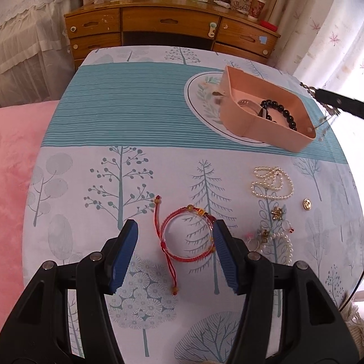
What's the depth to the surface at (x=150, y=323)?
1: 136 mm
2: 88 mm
1
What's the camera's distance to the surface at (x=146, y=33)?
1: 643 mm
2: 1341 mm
1
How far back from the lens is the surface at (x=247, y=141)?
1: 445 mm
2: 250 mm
2
